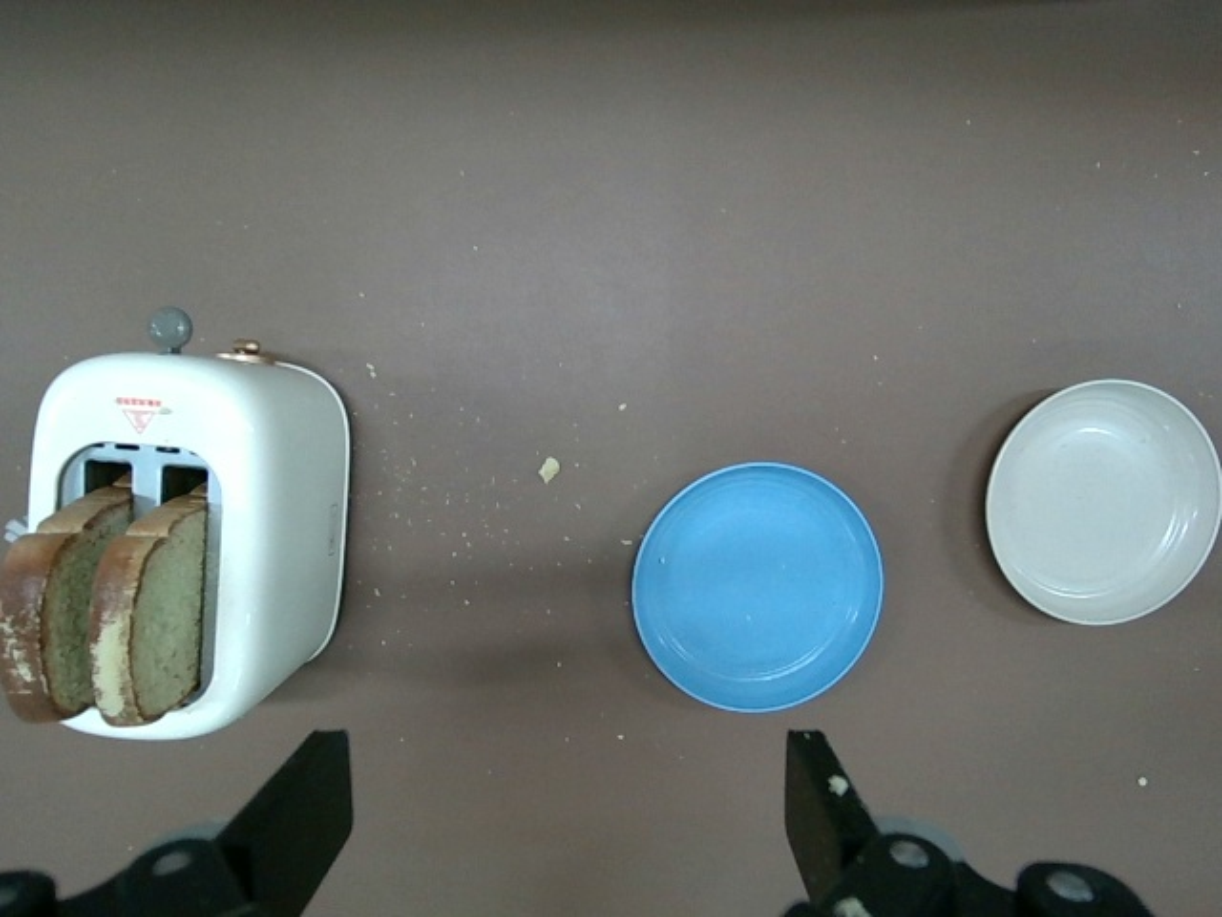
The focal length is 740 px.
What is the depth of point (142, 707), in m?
0.362
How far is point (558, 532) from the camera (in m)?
0.587
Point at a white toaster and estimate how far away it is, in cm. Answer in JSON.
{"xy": [275, 507], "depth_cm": 43.3}
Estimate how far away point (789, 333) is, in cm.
58.4
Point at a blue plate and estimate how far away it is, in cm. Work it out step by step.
Location: (757, 587)
Endpoints: (668, 677), (847, 497)
Size in the image = √((847 - 668)² + (677 - 497)²) = 254 px
Physical size ≈ 19.9 cm
Distance from the camera = focal length × physical size / size in the image = 740 × 19.9 / 254 = 58.0 cm
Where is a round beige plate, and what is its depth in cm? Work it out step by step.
Location: (1106, 503)
Endpoints: (1102, 381), (1102, 625)
Size in the image = 625 - 381 = 244 px
Physical size ≈ 19.8 cm
Distance from the camera = focal length × physical size / size in the image = 740 × 19.8 / 244 = 60.0 cm
